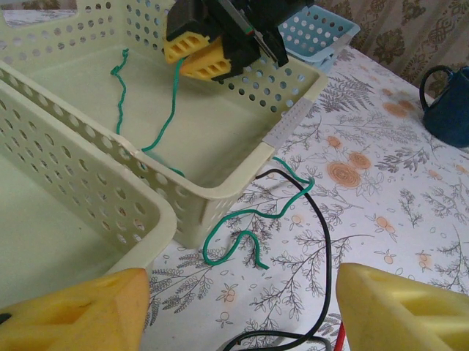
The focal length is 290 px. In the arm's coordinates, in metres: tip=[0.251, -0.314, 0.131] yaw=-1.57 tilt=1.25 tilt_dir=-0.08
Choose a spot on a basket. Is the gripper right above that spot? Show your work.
Basket: at (212, 199)
Going straight down, the gripper lands: below the image
Error right in the image: about -0.008 m
Error up in the image: about 0.057 m
Image right, in the arm's axes = (cos(yaw), sin(yaw)) = (cos(-1.57), sin(-1.57)) = (0.001, -1.000)
Image up, in the arm's axes = (-sin(yaw), cos(yaw)) = (1.000, 0.001)
Move = error right * image right + error up * image up = -0.008 * (0.001, -1.000) + 0.057 * (1.000, 0.001) = (0.057, 0.008) m
Target = tip + move = (0.251, -0.314) + (0.057, 0.008) = (0.308, -0.306) m
Distance to move = sqrt(0.057^2 + 0.008^2) = 0.058 m
Lined up (within 0.02 m)? 0.058 >= 0.02, so no
